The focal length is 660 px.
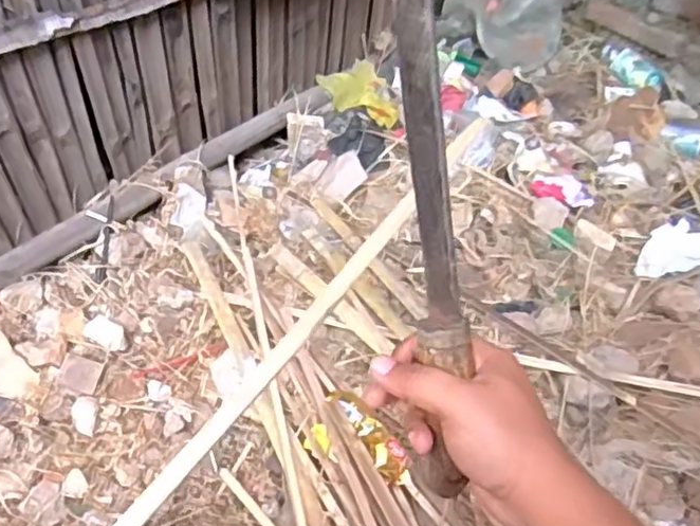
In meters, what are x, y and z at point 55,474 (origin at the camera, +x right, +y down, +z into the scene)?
(-0.384, 0.275, 0.812)

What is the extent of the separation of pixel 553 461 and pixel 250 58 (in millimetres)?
1004

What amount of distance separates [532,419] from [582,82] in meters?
1.197

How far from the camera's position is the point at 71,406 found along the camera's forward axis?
86.2 cm

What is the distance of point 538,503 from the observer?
35.2 cm

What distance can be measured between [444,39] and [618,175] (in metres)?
0.473

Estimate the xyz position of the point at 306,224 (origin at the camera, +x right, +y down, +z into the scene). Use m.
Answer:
(-0.078, -0.062, 1.144)

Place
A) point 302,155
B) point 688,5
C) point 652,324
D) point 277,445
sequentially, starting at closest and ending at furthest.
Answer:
point 277,445
point 652,324
point 302,155
point 688,5

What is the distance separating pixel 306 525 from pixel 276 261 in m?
0.430

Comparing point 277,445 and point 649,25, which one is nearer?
point 277,445

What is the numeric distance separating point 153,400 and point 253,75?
2.068ft

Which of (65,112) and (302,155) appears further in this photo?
(302,155)

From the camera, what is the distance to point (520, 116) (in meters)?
1.364

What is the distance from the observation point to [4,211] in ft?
3.089

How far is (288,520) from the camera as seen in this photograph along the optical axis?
82.3cm

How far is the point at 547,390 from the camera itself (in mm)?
974

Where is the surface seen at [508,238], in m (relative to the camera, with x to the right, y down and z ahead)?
(0.263, -0.037, 1.161)

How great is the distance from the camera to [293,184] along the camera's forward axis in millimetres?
1215

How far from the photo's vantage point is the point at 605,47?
1511 mm

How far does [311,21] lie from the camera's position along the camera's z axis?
1266 mm

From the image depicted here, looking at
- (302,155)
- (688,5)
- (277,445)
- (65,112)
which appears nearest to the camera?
(277,445)

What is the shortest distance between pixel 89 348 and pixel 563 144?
94.8 centimetres

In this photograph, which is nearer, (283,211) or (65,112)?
(65,112)
